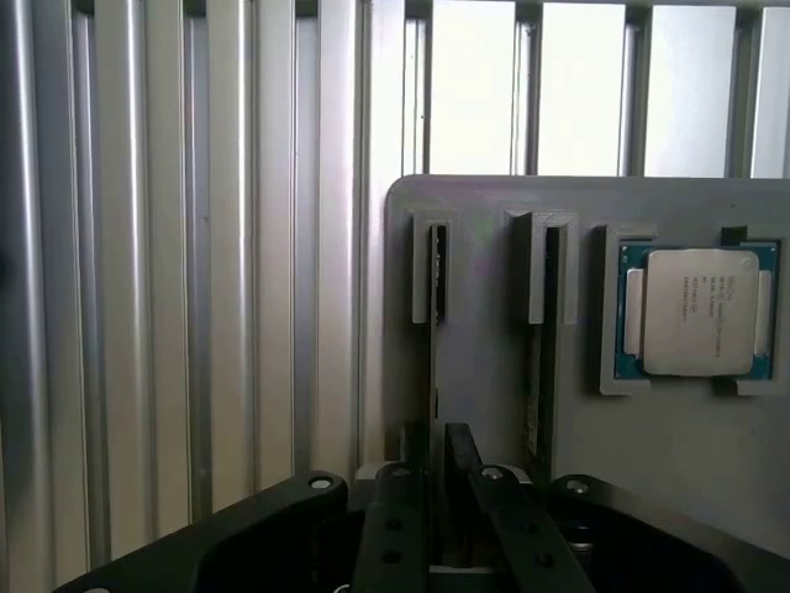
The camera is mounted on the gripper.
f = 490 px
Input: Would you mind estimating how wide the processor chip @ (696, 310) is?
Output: About 3.8 centimeters
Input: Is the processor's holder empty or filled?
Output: It is filled, with the processor sitting in it.
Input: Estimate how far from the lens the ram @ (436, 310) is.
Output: About 15.3 centimeters
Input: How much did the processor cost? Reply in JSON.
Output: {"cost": null, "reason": "can't tell from the photo"}
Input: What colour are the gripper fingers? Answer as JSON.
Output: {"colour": "black"}
